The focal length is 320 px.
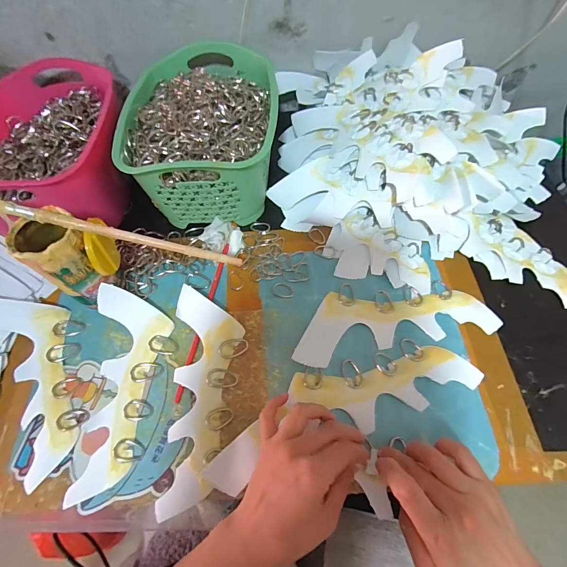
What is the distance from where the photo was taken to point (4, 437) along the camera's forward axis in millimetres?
343

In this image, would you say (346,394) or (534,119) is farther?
(534,119)

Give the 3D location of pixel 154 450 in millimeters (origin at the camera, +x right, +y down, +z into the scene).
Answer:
(-132, 171, 331)

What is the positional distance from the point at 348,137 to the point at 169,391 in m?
0.387

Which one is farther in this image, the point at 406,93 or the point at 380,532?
the point at 406,93

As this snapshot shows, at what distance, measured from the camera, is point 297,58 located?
532 mm

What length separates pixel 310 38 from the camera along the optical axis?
0.504m

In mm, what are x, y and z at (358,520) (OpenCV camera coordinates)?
(83, 263, 359)

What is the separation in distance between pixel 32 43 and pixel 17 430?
0.566 meters

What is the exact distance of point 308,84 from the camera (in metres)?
0.548

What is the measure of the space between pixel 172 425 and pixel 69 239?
21.7 cm

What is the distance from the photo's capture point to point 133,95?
446 millimetres

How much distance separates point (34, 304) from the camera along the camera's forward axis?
39.6 centimetres

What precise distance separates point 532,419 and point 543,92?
1.973 feet

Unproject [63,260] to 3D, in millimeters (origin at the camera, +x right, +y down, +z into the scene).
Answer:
(-223, -23, 327)

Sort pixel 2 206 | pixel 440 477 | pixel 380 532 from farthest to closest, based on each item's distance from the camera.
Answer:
pixel 380 532
pixel 2 206
pixel 440 477

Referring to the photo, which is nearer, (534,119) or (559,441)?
(559,441)

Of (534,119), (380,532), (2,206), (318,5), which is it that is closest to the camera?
(2,206)

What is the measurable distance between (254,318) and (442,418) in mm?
229

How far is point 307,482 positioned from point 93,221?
340mm

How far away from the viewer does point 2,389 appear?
0.371 meters

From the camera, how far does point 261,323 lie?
0.395 meters

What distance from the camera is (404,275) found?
0.410 meters
